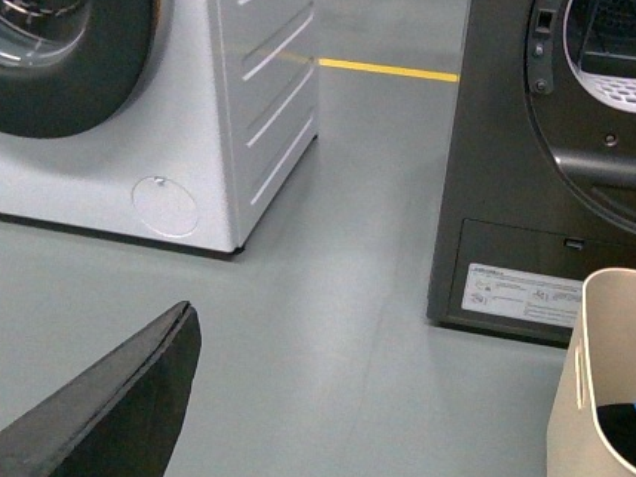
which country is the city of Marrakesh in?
Morocco
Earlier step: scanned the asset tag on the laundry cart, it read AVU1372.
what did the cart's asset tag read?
The cart's asset tag read AVU1372.
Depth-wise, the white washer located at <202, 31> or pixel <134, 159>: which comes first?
The white washer located at <202, 31>.
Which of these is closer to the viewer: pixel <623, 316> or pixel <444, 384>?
Pixel <623, 316>.
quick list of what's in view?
A white front-load machine, a dark front-load machine, a beige bin, a dark gripper finger and a grey floor with a yellow line.
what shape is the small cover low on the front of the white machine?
round
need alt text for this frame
Wrist camera view of a laundry setup with two front-loading machines and a beige bin on a grey floor.
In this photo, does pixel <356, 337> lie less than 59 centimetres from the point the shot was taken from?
No.
